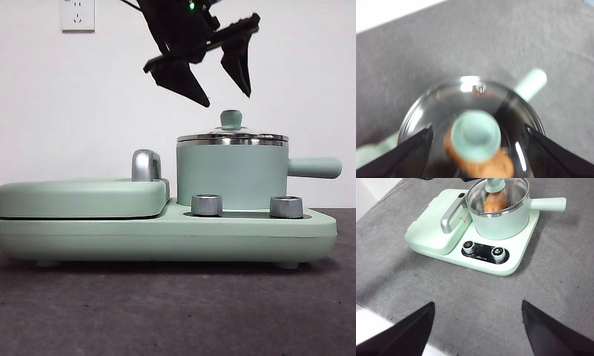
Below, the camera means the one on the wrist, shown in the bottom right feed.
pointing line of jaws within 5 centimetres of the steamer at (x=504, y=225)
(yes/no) No.
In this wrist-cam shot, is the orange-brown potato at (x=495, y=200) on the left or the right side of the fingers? right
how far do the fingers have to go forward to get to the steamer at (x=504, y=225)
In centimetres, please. 30.8
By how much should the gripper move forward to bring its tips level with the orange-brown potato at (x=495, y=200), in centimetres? 33.9
